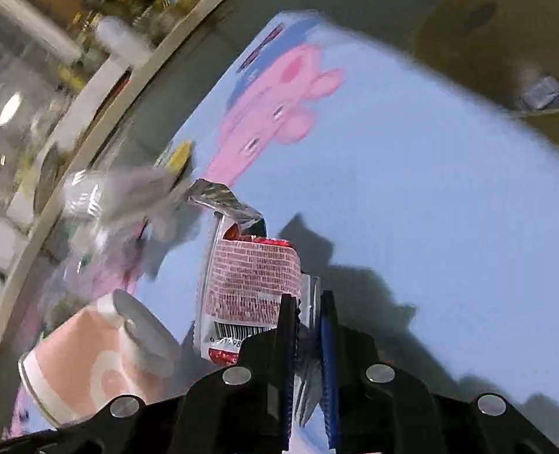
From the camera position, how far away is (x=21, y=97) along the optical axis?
4.154ft

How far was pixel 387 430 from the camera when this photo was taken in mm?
65

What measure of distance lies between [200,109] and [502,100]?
1.354ft

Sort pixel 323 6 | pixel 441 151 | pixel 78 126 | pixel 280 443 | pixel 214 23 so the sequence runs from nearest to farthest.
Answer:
pixel 280 443
pixel 441 151
pixel 323 6
pixel 214 23
pixel 78 126

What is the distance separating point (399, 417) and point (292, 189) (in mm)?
181

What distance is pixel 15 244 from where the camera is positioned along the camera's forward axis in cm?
116.7

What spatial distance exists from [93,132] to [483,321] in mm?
933

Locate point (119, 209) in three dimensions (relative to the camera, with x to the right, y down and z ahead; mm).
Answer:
(-132, -14, 276)

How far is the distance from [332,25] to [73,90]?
53.43 inches

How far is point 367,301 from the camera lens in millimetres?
153

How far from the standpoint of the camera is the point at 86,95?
1.20 m

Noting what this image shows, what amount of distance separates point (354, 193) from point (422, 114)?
58 mm

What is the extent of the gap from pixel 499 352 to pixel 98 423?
0.12m

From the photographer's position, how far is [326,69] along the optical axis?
27.9 cm

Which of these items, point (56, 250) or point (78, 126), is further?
point (78, 126)

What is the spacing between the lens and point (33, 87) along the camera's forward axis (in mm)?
1279

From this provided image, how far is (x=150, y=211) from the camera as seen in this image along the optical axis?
308 mm

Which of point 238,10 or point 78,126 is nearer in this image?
point 238,10

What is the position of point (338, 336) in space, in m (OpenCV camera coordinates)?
(0.016, 0.031, 0.097)

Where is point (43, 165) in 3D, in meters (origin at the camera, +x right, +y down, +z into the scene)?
(-0.917, -0.228, 1.158)

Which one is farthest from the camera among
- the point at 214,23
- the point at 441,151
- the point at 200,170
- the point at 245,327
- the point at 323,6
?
the point at 214,23

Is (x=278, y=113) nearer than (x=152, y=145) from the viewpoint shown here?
Yes

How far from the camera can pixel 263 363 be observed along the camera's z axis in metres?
0.09
